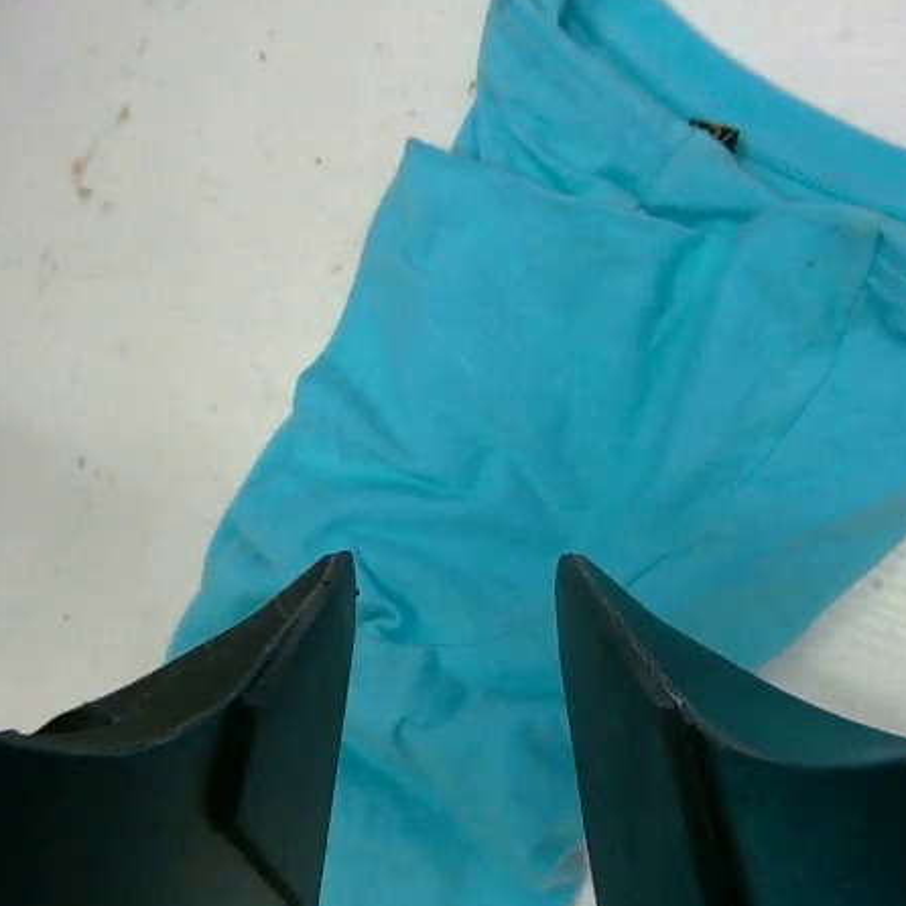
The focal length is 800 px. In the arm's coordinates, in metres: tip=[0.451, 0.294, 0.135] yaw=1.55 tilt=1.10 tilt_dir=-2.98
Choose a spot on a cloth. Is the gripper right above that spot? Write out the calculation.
Cloth: at (659, 352)
Going straight down, the gripper lands at: (580, 600)
Offset right in the image ≈ 0.029 m
Offset up in the image ≈ 0.075 m
Image right, in the arm's axes = (cos(yaw), sin(yaw)) = (cos(1.55), sin(1.55)) = (0.021, 1.000)
Image up, in the arm's axes = (-sin(yaw), cos(yaw)) = (-1.000, 0.021)
Move = offset right · image right + offset up · image up = 0.029 · (0.021, 1.000) + 0.075 · (-1.000, 0.021) = (-0.074, 0.031) m
Target = tip + move = (0.451, 0.294) + (-0.074, 0.031) = (0.377, 0.325) m
Length of the move = √((-0.074)² + 0.031²) = 0.080 m
Lined up (within 0.02 m)? 0.080 ≥ 0.02, so no
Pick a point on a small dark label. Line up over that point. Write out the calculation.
Small dark label: at (722, 131)
Going straight down, the gripper lands at: (580, 600)
Offset right in the image ≈ 0.052 m
Offset up in the image ≈ 0.144 m
Image right, in the arm's axes = (cos(yaw), sin(yaw)) = (cos(1.55), sin(1.55)) = (0.021, 1.000)
Image up, in the arm's axes = (-sin(yaw), cos(yaw)) = (-1.000, 0.021)
Move = offset right · image right + offset up · image up = 0.052 · (0.021, 1.000) + 0.144 · (-1.000, 0.021) = (-0.143, 0.055) m
Target = tip + move = (0.451, 0.294) + (-0.143, 0.055) = (0.308, 0.349) m
Length of the move = √((-0.143)² + 0.055²) = 0.153 m
Lined up to begin with (within 0.02 m)? 0.153 ≥ 0.02, so no
